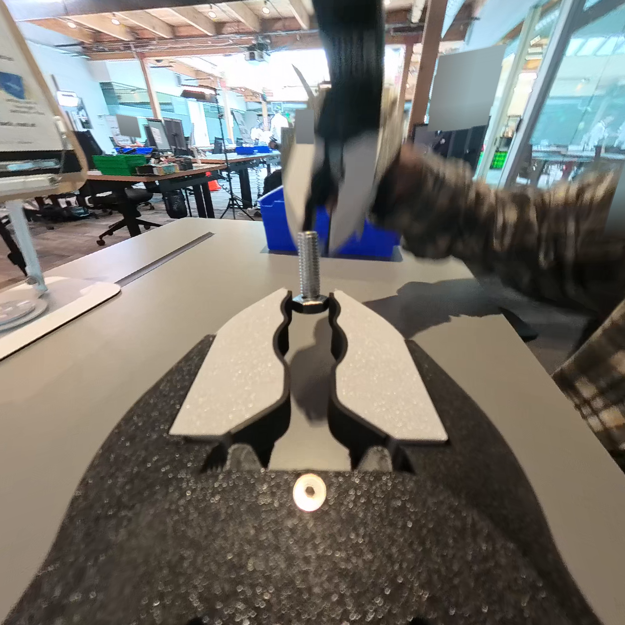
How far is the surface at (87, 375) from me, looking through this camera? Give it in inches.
10in
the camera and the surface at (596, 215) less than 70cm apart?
Yes
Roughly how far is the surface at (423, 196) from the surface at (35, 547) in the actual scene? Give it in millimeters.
409mm
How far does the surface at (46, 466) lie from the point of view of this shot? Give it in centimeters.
19cm
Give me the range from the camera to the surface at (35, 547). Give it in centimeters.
15cm
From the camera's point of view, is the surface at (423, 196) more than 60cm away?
No
